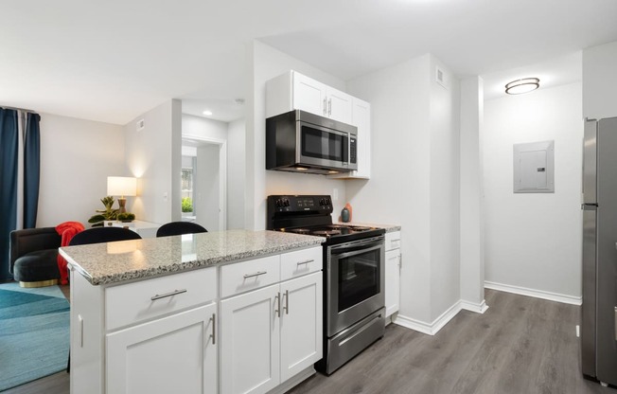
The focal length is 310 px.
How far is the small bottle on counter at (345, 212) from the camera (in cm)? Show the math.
Opposite edges: (347, 202), (347, 222)
Actual size ≈ 20.7 cm
Size in the image = 222 − 202 = 20 px
Distance = focal length × actual size / size in the image = 310 × 20.7 / 20 = 320.9 cm
